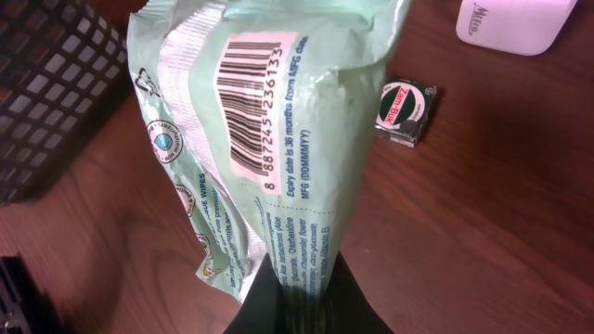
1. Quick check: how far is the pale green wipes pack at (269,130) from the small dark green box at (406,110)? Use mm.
around 283mm
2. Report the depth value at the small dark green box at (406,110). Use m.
around 0.311m
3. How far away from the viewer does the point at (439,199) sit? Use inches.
around 11.6in
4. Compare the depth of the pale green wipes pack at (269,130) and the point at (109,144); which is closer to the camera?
the pale green wipes pack at (269,130)
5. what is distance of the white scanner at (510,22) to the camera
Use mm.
around 290mm
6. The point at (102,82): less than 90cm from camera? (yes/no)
yes
